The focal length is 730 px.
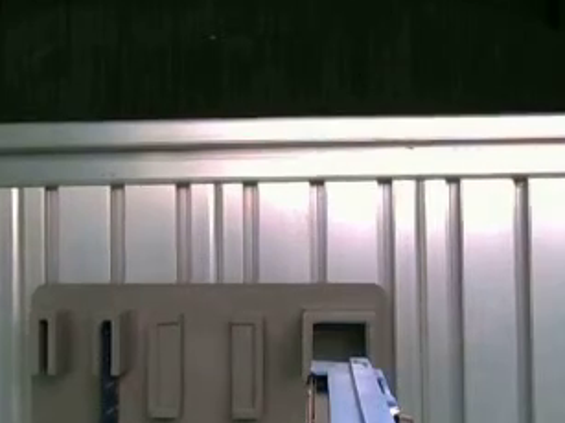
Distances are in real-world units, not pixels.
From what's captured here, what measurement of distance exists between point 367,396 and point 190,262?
24.1 cm

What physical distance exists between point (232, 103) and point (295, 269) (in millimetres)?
864

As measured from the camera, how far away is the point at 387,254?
427 mm

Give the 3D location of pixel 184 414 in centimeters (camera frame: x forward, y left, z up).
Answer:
(41.9, 5.6, -11.7)

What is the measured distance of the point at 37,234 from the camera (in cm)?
43.9

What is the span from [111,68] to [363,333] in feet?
3.221

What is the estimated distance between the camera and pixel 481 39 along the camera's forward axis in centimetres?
124.0

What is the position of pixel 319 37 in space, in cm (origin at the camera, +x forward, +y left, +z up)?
(125.5, -6.4, 29.7)

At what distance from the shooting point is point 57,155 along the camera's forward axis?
440 mm

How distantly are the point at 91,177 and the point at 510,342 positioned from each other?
0.872 ft

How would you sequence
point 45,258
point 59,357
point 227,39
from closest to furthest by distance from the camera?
point 59,357, point 45,258, point 227,39

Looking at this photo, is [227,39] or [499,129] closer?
[499,129]

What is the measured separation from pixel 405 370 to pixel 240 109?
89.0 cm

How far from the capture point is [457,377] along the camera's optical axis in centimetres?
42.1

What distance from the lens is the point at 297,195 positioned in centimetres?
43.2

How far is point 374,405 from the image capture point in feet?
0.648

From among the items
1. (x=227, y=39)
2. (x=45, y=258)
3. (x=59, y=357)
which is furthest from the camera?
(x=227, y=39)

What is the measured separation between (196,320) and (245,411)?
0.192 feet

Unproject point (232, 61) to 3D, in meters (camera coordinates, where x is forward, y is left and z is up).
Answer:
(1.262, 0.084, 0.256)

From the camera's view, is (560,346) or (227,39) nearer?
(560,346)

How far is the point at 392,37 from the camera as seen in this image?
1.248m

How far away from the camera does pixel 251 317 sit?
413 mm
